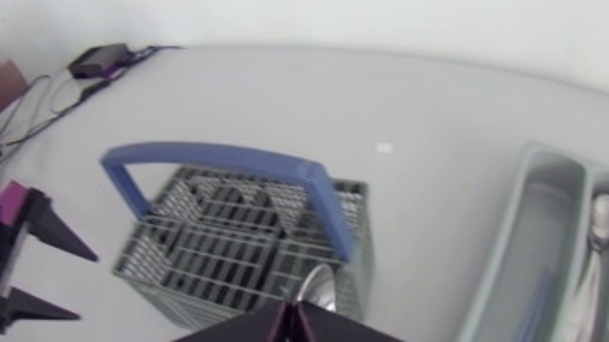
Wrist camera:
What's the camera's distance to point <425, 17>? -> About 25.6 in.
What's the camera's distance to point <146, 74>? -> About 37.7 in.
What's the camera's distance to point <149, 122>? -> About 30.1 in.
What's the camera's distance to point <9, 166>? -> About 33.3 in.
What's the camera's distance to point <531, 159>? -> About 15.9 in.
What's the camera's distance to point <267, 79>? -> About 29.9 in.
